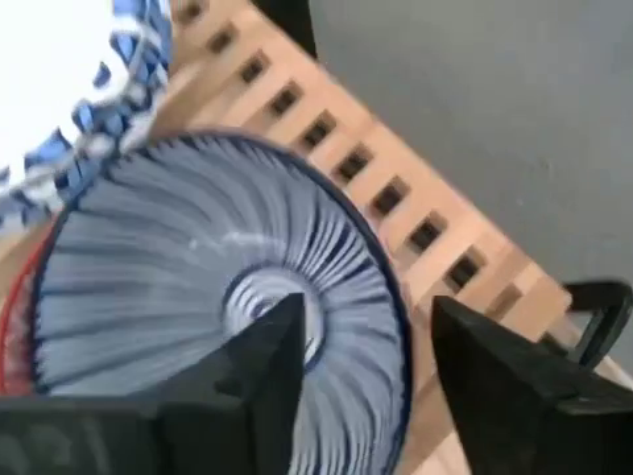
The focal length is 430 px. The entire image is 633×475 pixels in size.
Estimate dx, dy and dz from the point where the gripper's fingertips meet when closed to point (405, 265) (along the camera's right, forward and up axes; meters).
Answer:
(0.032, 0.116, 0.004)

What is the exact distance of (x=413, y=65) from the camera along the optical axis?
4.325 ft

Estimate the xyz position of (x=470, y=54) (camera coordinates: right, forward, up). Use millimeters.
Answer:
(479, 1312, 568)

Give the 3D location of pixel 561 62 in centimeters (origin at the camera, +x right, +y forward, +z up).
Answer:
(75.4, 128.4, 53.8)

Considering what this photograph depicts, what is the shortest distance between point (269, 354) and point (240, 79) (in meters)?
0.210

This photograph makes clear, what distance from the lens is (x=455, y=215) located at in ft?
0.728

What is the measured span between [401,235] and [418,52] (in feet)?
4.175

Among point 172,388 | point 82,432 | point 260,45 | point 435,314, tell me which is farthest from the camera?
point 260,45

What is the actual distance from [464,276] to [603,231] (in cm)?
121.6

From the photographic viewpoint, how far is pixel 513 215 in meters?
1.211

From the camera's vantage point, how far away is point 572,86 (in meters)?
1.268

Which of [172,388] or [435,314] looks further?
[435,314]

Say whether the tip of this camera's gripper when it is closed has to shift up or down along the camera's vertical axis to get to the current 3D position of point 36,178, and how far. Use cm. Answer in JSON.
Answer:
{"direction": "up", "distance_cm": 4.4}

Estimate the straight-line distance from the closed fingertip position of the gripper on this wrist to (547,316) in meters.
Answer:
0.147

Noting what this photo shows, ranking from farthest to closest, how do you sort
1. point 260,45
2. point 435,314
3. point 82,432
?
1. point 260,45
2. point 435,314
3. point 82,432

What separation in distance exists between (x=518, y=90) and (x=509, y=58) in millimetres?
109

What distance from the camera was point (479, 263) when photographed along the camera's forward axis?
0.221m

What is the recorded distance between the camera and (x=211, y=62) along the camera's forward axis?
249 millimetres

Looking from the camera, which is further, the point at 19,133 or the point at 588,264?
the point at 588,264

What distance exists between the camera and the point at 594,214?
1195 mm

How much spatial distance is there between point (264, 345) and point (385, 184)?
16.5 centimetres

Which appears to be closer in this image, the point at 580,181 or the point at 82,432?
the point at 82,432

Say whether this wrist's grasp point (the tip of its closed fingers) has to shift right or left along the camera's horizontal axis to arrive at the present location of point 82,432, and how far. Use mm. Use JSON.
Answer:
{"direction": "left", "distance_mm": 34}

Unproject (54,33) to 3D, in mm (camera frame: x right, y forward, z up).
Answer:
(-137, 228, 107)

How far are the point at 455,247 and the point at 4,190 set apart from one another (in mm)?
207

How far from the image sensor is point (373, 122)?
0.766 feet

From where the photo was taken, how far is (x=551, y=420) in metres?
0.058
